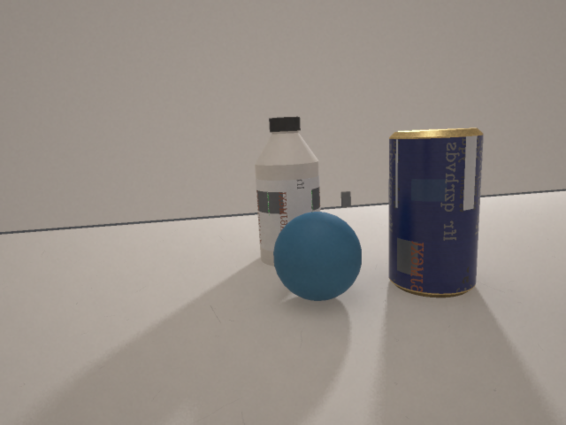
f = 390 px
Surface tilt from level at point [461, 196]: 90 degrees
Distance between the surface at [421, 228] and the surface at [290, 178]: 13 centimetres
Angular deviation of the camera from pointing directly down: 78 degrees
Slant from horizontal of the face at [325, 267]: 88 degrees
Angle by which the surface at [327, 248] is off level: 64 degrees
